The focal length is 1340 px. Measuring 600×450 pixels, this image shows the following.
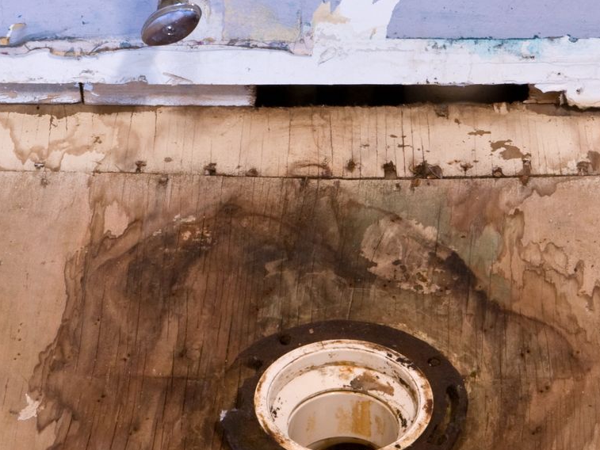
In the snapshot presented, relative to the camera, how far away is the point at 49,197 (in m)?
1.32

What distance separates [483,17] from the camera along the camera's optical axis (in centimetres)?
135

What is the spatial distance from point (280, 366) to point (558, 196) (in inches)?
13.6

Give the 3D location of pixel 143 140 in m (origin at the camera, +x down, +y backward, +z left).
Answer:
(-0.09, -1.38, 0.16)

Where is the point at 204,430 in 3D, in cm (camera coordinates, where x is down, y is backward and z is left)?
(17, -112, 8)

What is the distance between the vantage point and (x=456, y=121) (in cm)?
139

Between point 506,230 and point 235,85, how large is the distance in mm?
326

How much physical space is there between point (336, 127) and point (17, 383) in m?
0.43

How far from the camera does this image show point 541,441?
110 cm

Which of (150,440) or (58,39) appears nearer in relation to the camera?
(150,440)

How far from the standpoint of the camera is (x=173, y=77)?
139 centimetres

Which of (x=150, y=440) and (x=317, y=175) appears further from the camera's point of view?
(x=317, y=175)

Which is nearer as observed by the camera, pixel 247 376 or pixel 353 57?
pixel 247 376

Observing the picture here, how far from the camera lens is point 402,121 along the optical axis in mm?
1390

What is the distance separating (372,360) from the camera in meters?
1.16

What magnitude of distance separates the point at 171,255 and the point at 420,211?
244 mm

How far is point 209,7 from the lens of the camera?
1340mm

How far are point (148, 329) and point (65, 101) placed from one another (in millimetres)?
335

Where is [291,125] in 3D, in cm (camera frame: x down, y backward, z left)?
(-10, -139, 1)

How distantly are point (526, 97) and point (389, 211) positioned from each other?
0.23 meters

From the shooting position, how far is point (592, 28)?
136cm
